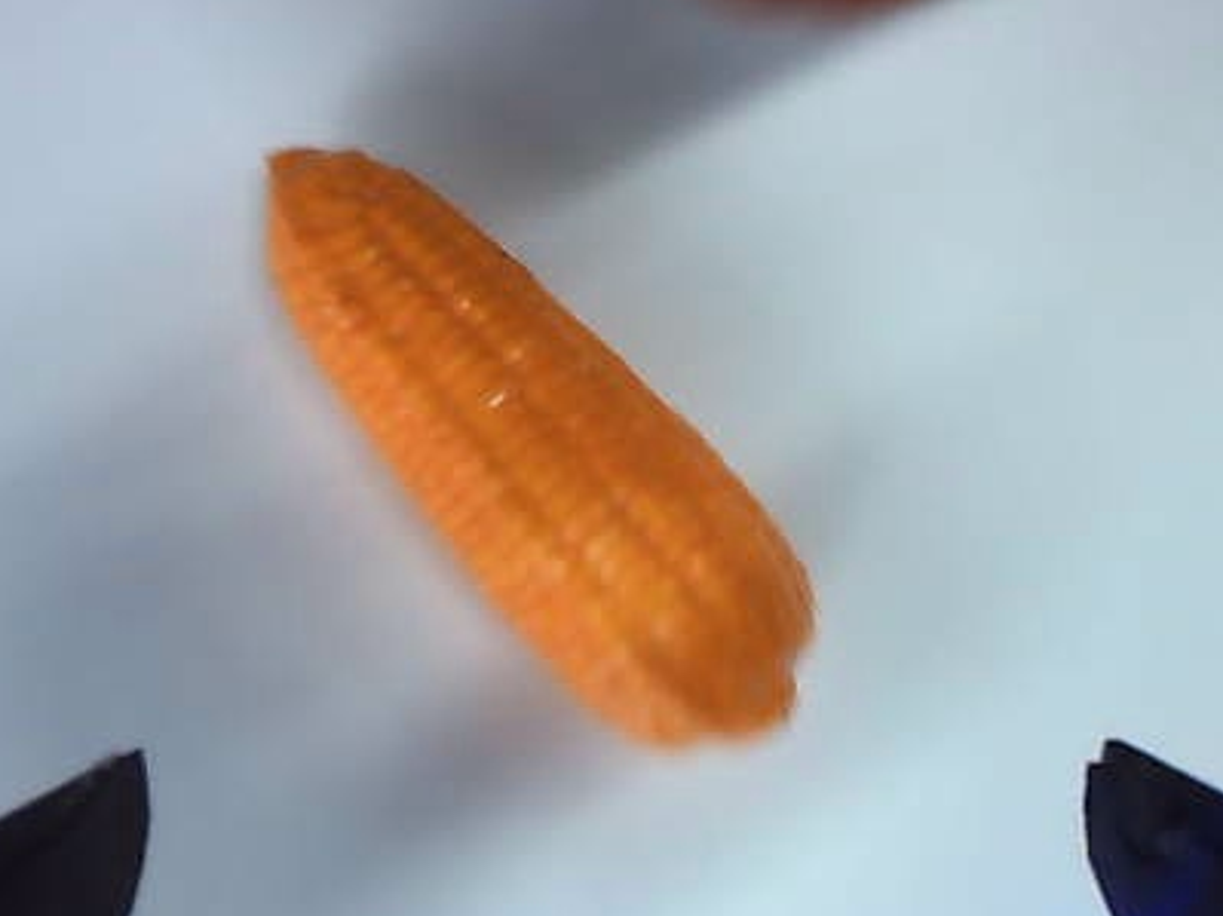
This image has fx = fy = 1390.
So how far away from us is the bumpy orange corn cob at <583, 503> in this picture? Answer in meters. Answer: approximately 0.220 m
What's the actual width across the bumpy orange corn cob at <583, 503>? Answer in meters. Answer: approximately 0.042 m
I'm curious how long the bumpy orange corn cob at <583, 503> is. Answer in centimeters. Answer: approximately 13.5 cm
